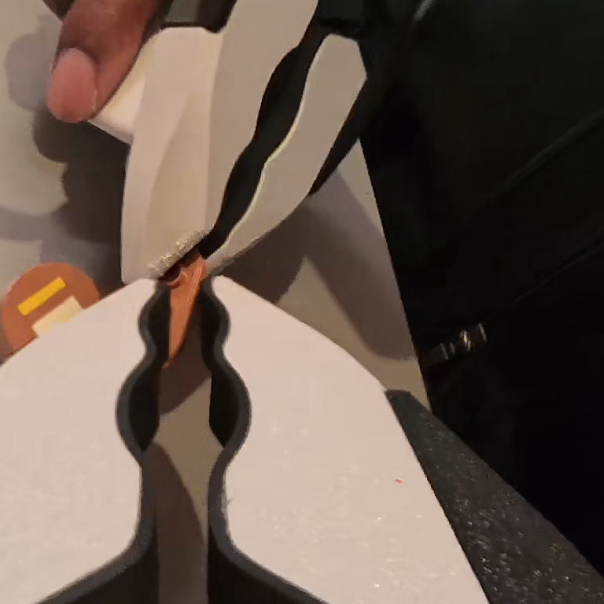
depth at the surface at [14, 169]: 21.2 cm.
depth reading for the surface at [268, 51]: 14.7 cm.
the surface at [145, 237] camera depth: 13.7 cm.
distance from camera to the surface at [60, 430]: 8.1 cm.
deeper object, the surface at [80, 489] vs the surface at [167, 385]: The surface at [167, 385].
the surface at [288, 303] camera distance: 24.7 cm.
